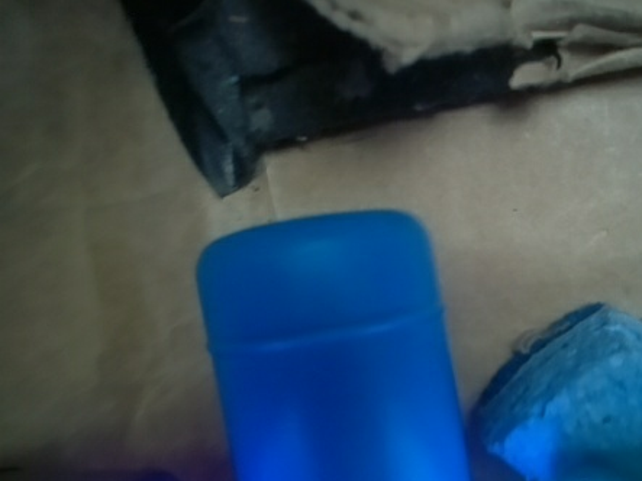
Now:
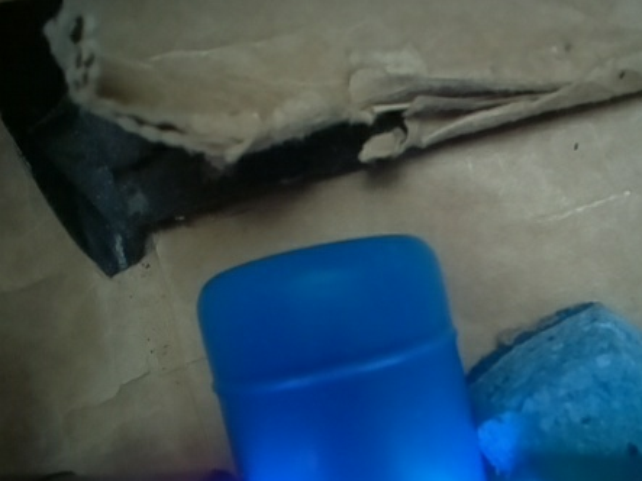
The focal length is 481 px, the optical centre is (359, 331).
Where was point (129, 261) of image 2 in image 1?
[240, 183]
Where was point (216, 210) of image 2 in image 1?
[338, 135]
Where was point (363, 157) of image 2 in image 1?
[513, 83]
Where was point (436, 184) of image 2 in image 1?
[570, 123]
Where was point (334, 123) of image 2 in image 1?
[499, 41]
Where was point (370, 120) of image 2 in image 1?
[529, 44]
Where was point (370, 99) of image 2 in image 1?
[531, 23]
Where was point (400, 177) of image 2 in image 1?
[532, 114]
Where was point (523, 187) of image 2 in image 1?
out of view
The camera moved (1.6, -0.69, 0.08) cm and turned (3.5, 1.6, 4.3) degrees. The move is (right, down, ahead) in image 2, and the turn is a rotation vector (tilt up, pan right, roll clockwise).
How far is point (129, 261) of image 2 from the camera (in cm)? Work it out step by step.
Match in image 1: (240, 183)
Lens distortion: small
Corrected for the turn = (240, 183) rotated by (-3.5, -1.6, -4.3) degrees = (218, 223)
Disparity in x = 218 − 129 = 89 px
Pixels from centre = 218 − 359 = -141 px
Depth = (focal length × move right − pixels from centre × move ahead) ÷ disparity = (481 × 1.6 − (-141) × 0.08) ÷ 89 = (769.6 − (-11.28)) ÷ 89 = 780.88 ÷ 89 = 8.8 cm
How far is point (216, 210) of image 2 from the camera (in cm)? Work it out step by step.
Match in image 1: (338, 135)
Lens distortion: small
Corrected for the turn = (338, 135) rotated by (-3.5, -1.6, -4.3) degrees = (312, 171)
Disparity in x = 312 − 216 = 96 px
Pixels from centre = 312 − 359 = -47 px
Depth = (focal length × move right − pixels from centre × move ahead) ÷ disparity = (481 × 1.6 − (-47) × 0.08) ÷ 96 = (769.6 − (-3.76)) ÷ 96 = 773.36 ÷ 96 = 8.1 cm
